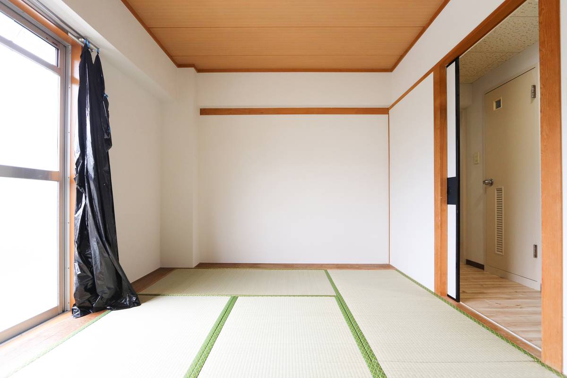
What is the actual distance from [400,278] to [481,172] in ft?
6.31

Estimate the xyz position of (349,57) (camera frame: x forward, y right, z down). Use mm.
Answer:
(3789, 865, -1720)

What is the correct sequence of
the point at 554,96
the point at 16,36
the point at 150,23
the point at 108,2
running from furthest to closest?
1. the point at 150,23
2. the point at 108,2
3. the point at 16,36
4. the point at 554,96

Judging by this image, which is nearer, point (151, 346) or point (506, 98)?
point (151, 346)

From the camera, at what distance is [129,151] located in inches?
127

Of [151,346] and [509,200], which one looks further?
[509,200]

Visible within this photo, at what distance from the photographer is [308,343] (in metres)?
1.90

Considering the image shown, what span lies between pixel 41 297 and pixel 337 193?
3.42 meters

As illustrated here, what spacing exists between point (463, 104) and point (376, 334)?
379 centimetres

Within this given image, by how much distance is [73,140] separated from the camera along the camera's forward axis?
2.47 metres

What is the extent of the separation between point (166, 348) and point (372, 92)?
3903mm

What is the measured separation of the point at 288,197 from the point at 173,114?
2.01 m

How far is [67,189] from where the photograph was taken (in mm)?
2447

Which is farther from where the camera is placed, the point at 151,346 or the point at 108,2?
the point at 108,2

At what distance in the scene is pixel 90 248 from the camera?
2439 mm

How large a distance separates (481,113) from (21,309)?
5.39m

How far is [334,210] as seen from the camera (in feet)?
13.9

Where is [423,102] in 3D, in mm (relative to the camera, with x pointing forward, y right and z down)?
(3143, 1524, -943)

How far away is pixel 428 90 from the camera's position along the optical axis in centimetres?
304

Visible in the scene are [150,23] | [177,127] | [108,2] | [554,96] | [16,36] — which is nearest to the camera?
[554,96]

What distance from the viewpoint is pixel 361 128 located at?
4227 millimetres

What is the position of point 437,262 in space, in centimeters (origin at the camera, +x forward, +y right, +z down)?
(284, 152, 72)

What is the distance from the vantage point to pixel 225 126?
4.27m
